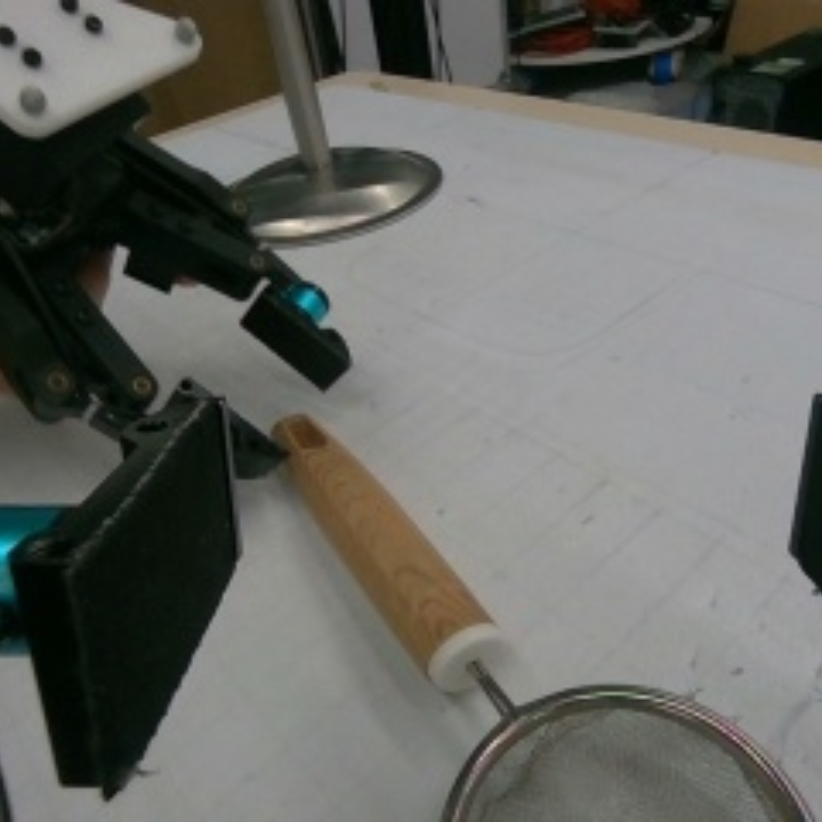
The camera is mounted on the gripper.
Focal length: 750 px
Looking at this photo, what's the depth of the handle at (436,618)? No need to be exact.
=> Around 17 cm.
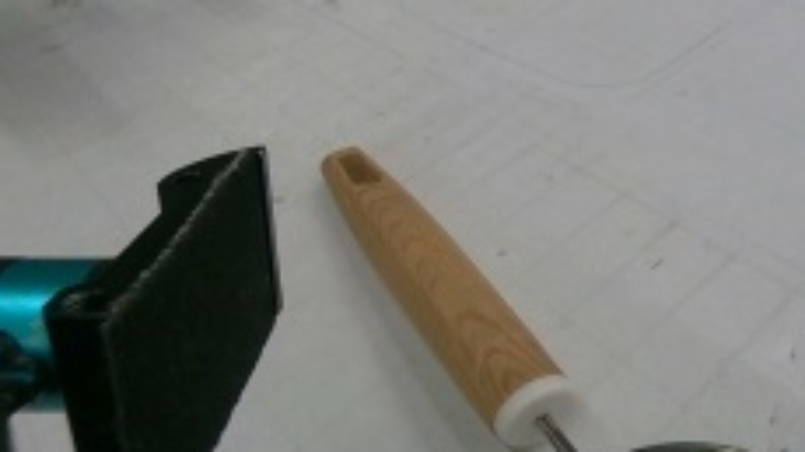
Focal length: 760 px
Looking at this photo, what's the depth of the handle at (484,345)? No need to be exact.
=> Around 17 cm.
